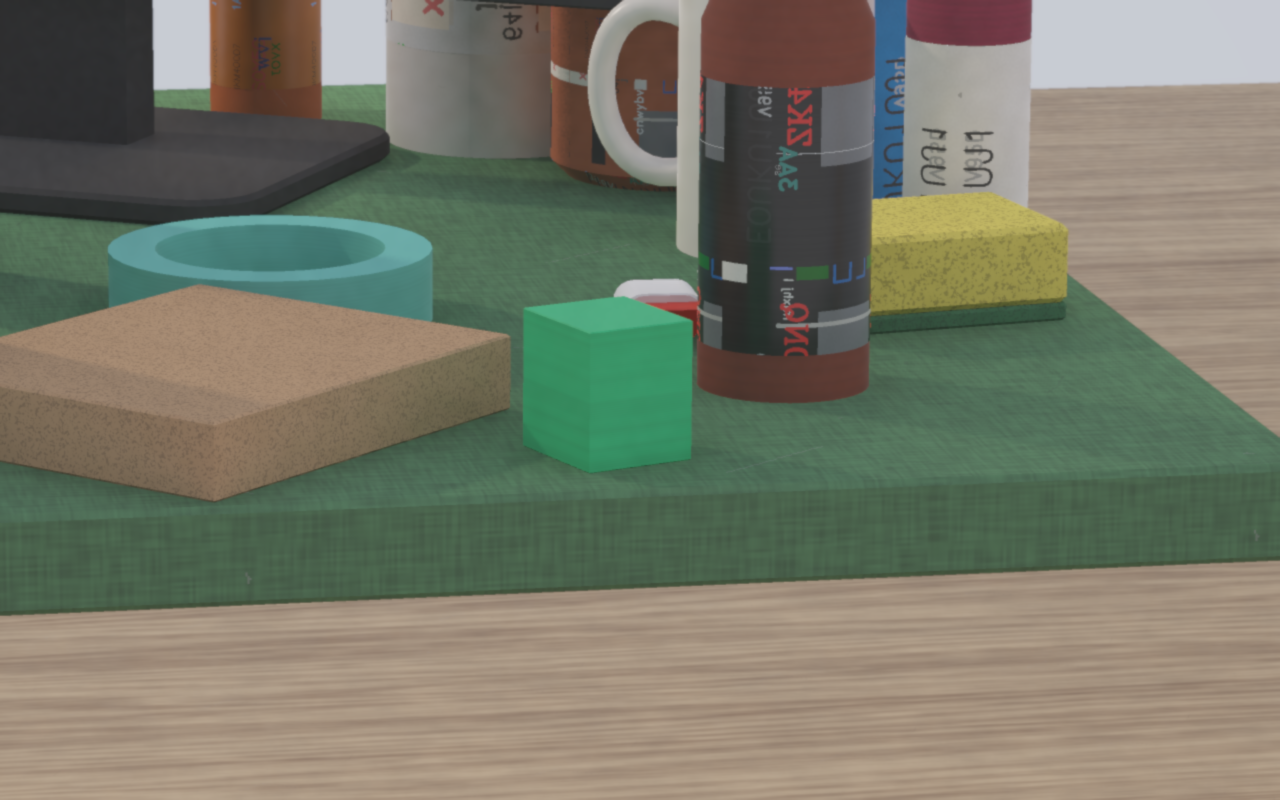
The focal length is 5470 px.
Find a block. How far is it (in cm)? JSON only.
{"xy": [607, 384], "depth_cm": 160.6}
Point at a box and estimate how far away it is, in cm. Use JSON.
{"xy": [235, 389], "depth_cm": 160.6}
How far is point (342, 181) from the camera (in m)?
2.040
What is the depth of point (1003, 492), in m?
1.612
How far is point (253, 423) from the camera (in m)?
1.581
